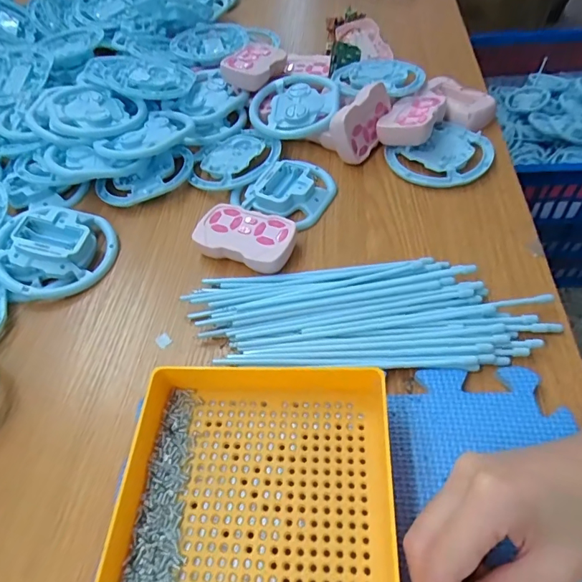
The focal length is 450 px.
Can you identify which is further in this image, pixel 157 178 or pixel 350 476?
pixel 157 178

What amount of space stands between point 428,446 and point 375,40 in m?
0.52

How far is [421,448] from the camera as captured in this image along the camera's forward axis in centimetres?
28.1

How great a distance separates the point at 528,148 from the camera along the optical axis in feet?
3.68

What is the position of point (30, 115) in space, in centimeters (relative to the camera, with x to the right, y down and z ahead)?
(-28.0, -18.9, 48.3)

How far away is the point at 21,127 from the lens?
50.2 cm

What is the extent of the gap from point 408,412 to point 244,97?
40.6 cm

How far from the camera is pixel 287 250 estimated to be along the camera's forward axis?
1.254 feet

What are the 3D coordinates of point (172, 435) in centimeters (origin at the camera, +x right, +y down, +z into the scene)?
(-7.6, 9.2, 28.6)

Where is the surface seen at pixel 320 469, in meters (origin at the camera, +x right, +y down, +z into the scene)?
(0.017, 0.107, 0.268)

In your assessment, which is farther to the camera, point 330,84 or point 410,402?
point 330,84

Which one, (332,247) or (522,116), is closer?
(332,247)

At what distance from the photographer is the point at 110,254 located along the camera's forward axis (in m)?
0.41

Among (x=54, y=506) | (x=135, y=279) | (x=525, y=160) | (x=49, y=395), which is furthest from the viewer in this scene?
(x=525, y=160)

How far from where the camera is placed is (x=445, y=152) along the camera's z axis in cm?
47.6

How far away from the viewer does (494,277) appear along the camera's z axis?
37.2 cm

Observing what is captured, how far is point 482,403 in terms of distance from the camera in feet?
0.97

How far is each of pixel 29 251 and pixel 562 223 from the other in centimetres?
112.7

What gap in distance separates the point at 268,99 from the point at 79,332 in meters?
0.34

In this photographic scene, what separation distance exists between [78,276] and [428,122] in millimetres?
364

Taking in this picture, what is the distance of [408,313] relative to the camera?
340mm

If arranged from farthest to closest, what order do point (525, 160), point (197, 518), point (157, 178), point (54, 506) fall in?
point (525, 160) > point (157, 178) > point (54, 506) > point (197, 518)

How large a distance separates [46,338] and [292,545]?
10.25 inches
